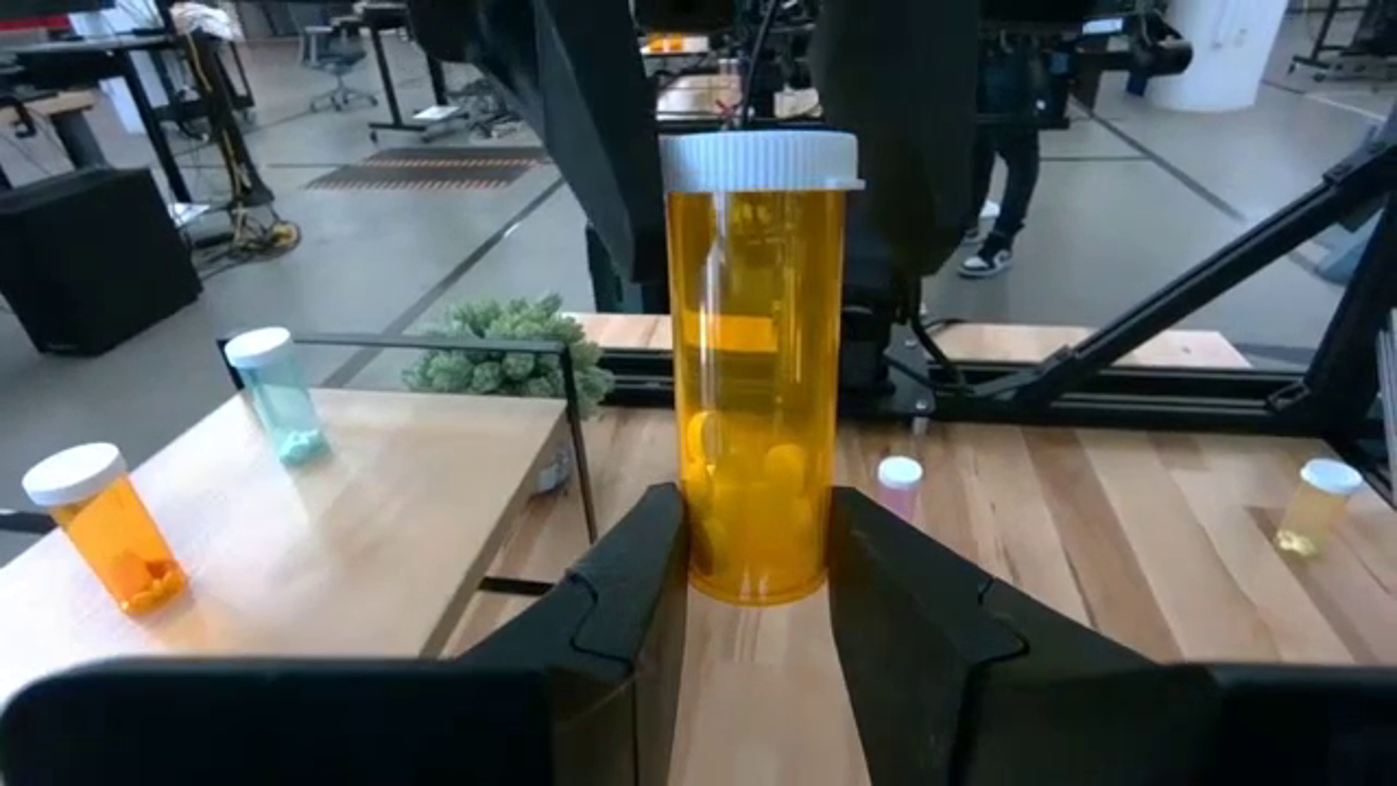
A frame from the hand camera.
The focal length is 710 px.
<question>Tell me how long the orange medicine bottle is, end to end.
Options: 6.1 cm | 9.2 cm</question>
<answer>6.1 cm</answer>
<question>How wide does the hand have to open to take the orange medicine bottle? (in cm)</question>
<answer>2.2 cm</answer>
